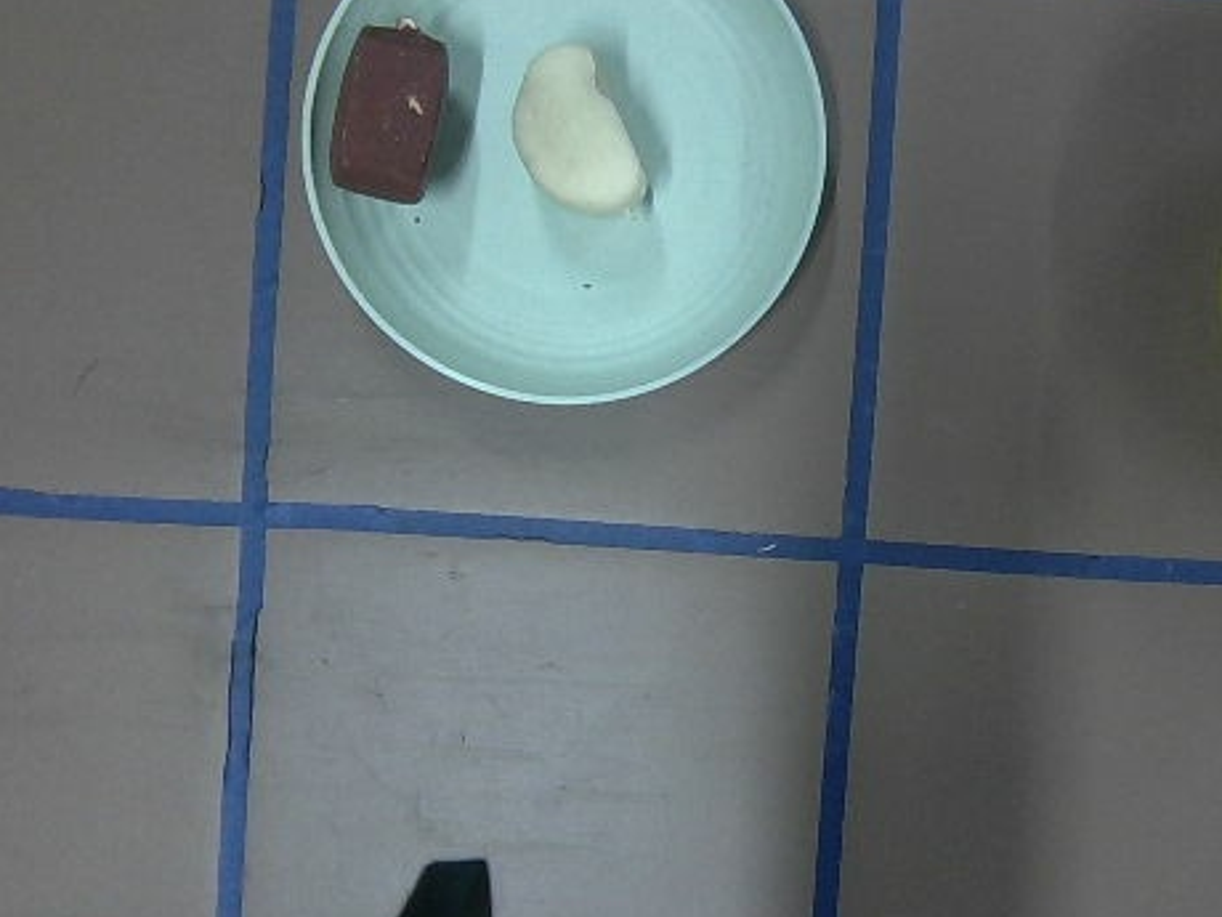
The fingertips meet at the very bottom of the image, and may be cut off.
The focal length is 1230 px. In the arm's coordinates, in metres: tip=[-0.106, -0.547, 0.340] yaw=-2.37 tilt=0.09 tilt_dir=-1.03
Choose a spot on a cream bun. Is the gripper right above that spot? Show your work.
Cream bun: at (580, 131)
Where the gripper would land: (778, 572)
Gap right in the picture ~ -0.072 m
Gap up in the picture ~ 0.168 m
Picture right, in the arm's axes = (cos(yaw), sin(yaw)) = (cos(-2.37), sin(-2.37)) = (-0.717, -0.697)
Picture up, in the arm's axes = (-sin(yaw), cos(yaw)) = (0.697, -0.717)
Move = gap right * picture right + gap up * picture up = -0.072 * (-0.717, -0.697) + 0.168 * (0.697, -0.717) = (0.169, -0.070) m
New position = tip + move = (-0.106, -0.547) + (0.169, -0.070) = (0.063, -0.617) m
Length of the move = sqrt(0.169**2 + (-0.070)**2) = 0.183 m
Lined up (within 0.02 m)? 0.183 >= 0.02, so no
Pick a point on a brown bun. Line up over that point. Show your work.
Brown bun: at (394, 112)
Where the gripper would land: (778, 572)
Gap right in the picture ~ -0.140 m
Gap up in the picture ~ 0.175 m
Picture right, in the arm's axes = (cos(yaw), sin(yaw)) = (cos(-2.37), sin(-2.37)) = (-0.717, -0.697)
Picture up, in the arm's axes = (-sin(yaw), cos(yaw)) = (0.697, -0.717)
Move = gap right * picture right + gap up * picture up = -0.140 * (-0.717, -0.697) + 0.175 * (0.697, -0.717) = (0.222, -0.028) m
New position = tip + move = (-0.106, -0.547) + (0.222, -0.028) = (0.116, -0.575) m
Length of the move = sqrt(0.222**2 + (-0.028)**2) = 0.224 m
Lined up before the move (within 0.02 m)? 0.224 >= 0.02, so no
